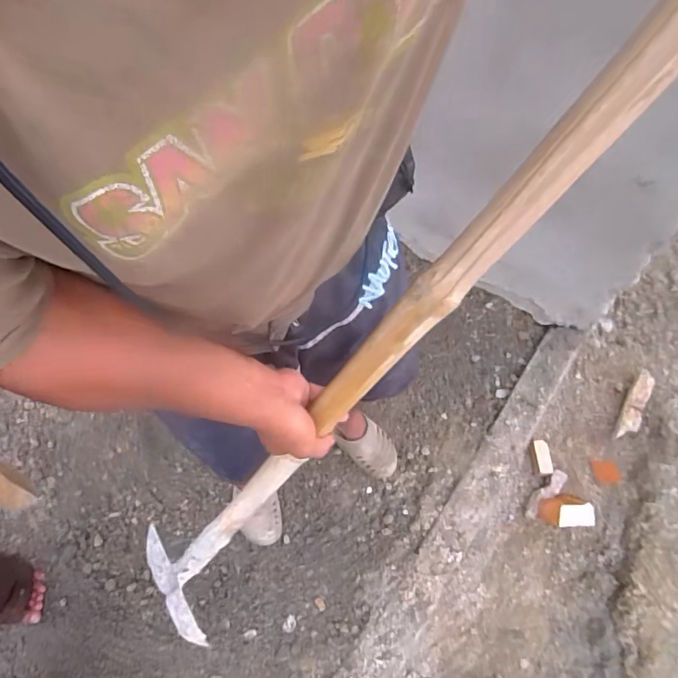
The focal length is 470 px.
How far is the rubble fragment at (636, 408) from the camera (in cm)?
133.2
